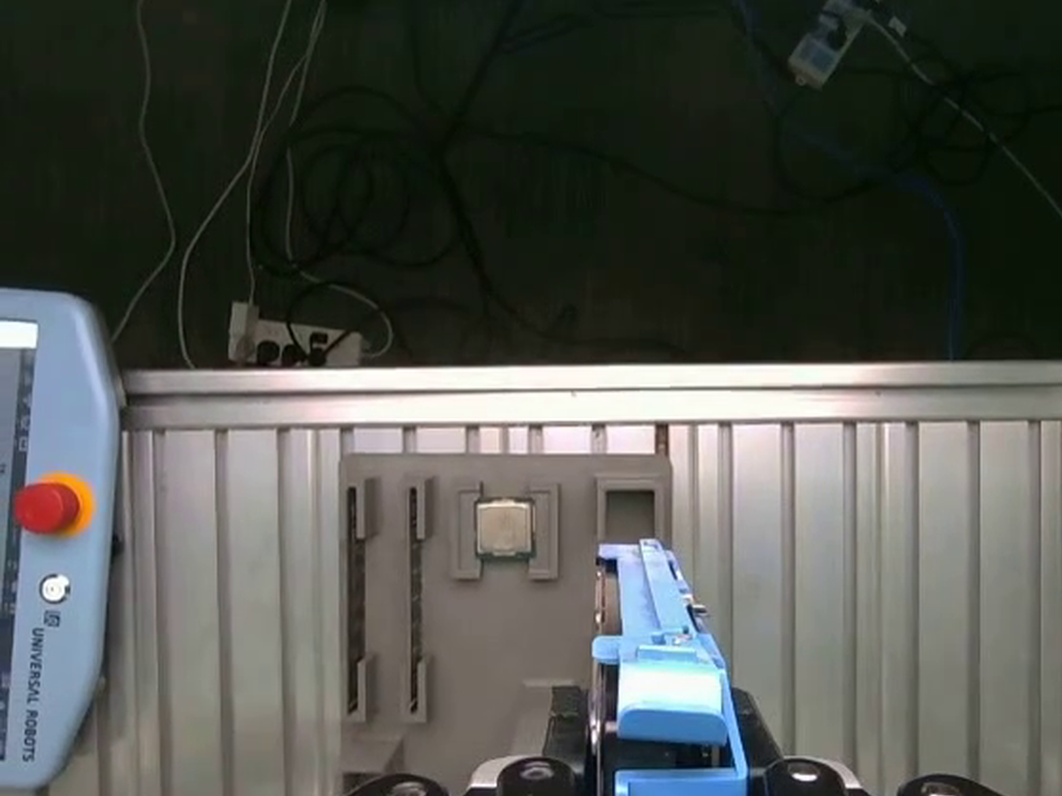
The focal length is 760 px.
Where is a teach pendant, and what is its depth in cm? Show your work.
Location: (48, 553)
Endpoints: (61, 294), (61, 768)
Size in pixels = 768 - 294 = 474 px
Real size: about 28.2 cm
Distance = focal length * real size / size in pixels = 760 * 28.2 / 474 = 45.2 cm
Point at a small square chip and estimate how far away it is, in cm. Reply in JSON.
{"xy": [503, 528], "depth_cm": 45.5}
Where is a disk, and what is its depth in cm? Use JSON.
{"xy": [648, 621], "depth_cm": 16.5}
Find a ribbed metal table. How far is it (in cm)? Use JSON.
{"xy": [952, 576], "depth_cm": 48.1}
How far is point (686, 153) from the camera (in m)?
1.304
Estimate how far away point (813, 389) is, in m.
0.476
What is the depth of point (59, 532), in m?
0.436
